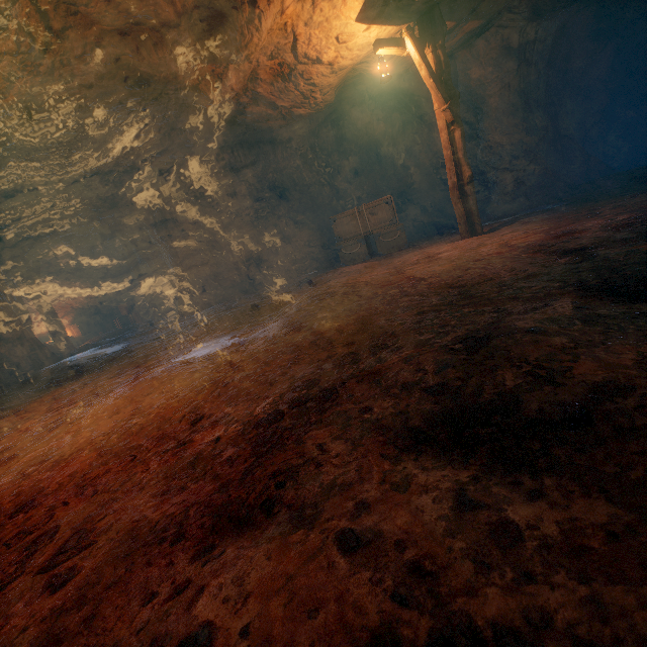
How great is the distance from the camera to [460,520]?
3.18 ft

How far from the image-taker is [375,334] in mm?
3021

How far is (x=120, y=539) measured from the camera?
1424 millimetres

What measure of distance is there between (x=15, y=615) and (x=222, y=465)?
87 cm

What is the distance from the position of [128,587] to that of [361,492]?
0.91m

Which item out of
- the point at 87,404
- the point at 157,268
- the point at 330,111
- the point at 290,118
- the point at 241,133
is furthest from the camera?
the point at 157,268

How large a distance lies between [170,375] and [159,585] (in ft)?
8.74

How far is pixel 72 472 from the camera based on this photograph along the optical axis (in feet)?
7.27

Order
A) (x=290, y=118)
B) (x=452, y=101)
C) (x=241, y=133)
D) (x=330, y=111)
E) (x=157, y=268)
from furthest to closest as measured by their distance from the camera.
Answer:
(x=157, y=268) → (x=330, y=111) → (x=241, y=133) → (x=290, y=118) → (x=452, y=101)

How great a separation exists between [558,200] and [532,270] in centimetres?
784

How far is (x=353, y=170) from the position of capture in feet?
44.4

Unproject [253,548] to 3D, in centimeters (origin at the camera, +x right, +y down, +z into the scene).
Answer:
(-24, 78, 112)

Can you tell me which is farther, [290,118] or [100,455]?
[290,118]

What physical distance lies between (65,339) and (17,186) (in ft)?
22.2

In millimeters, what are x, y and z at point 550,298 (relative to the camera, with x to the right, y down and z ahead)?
(1720, -188, 2451)

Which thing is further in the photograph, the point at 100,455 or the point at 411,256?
the point at 411,256

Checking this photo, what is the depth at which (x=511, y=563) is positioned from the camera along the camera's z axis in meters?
0.81

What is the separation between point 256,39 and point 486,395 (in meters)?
7.03

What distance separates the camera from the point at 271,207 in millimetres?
14023

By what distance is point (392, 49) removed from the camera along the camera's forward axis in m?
6.24

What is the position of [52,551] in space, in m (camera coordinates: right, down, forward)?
(-1.27, 1.06, 1.51)

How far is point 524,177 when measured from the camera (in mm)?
9664

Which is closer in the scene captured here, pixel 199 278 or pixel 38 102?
pixel 38 102
